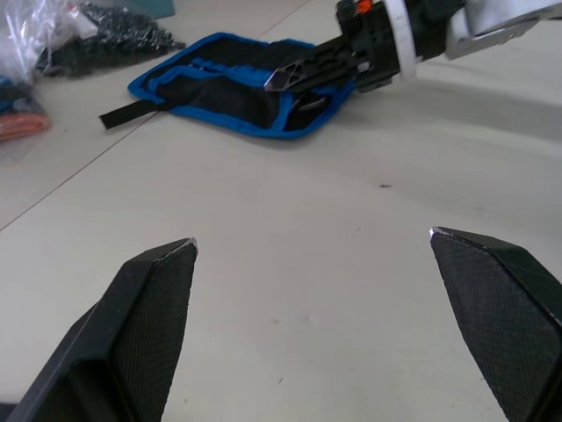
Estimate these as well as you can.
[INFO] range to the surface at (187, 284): 95mm
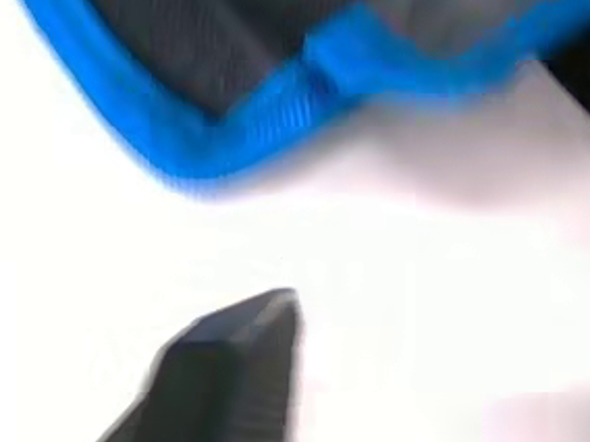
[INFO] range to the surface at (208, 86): 143mm
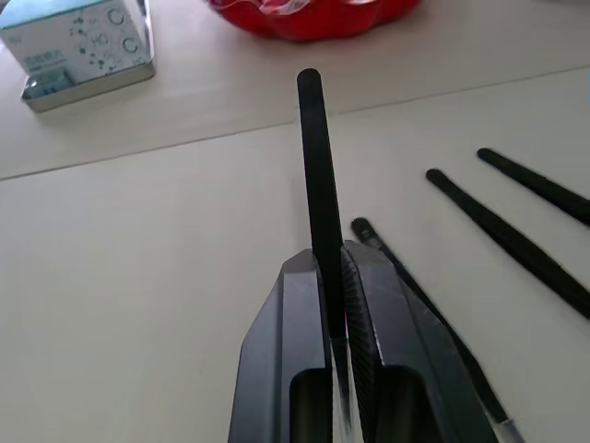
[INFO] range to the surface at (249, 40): 320mm
